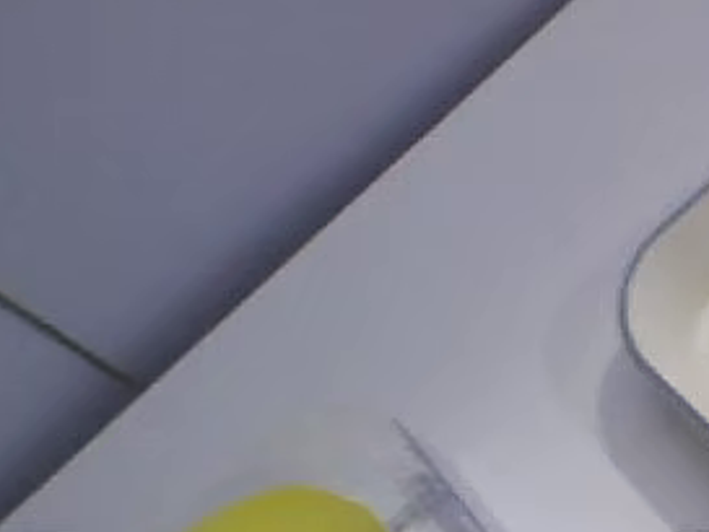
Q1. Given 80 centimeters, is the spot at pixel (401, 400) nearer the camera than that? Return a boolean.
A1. True

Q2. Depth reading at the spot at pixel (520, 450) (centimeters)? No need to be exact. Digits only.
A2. 34

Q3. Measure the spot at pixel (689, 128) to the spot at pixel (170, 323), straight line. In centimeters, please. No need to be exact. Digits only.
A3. 18

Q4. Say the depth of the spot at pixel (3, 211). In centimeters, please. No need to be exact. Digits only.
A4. 37

